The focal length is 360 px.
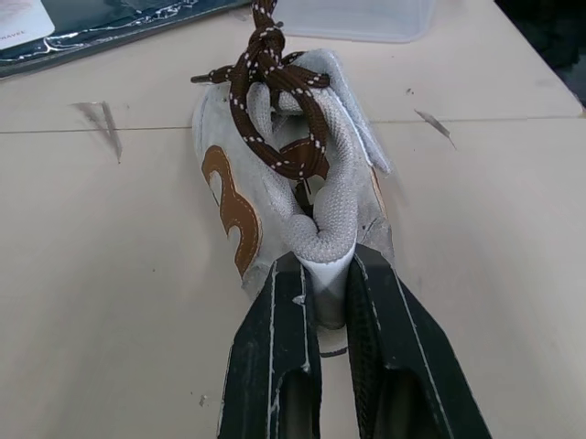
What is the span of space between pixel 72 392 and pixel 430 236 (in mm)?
146

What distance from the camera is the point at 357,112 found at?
119 mm

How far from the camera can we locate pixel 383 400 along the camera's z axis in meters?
0.06

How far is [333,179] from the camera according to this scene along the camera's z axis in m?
0.10

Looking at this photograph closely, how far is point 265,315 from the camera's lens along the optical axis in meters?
0.07

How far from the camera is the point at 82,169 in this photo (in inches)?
7.26

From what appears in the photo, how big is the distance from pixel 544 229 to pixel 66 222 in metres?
0.21

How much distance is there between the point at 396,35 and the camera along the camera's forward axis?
0.25 meters

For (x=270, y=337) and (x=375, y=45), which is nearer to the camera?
(x=270, y=337)

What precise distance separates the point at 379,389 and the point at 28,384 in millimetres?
122

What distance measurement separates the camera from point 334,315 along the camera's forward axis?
0.296ft

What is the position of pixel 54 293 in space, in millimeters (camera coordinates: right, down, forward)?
(-94, 28, 142)

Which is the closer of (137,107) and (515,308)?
(515,308)

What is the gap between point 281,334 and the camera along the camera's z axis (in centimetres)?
6.4

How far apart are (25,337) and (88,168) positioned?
8.9 cm

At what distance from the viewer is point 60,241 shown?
0.516 ft

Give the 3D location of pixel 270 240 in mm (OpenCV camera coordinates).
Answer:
(-6, 5, 108)

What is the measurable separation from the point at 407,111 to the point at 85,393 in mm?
202

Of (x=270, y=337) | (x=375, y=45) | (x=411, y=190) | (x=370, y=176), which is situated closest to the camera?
(x=270, y=337)

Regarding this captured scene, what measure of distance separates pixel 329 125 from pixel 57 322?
12.3cm

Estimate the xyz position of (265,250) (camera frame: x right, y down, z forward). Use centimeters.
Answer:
(-0.8, 0.8, 11.0)

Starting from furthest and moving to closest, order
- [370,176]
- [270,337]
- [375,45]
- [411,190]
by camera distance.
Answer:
[375,45] → [411,190] → [370,176] → [270,337]

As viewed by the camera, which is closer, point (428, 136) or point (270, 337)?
point (270, 337)
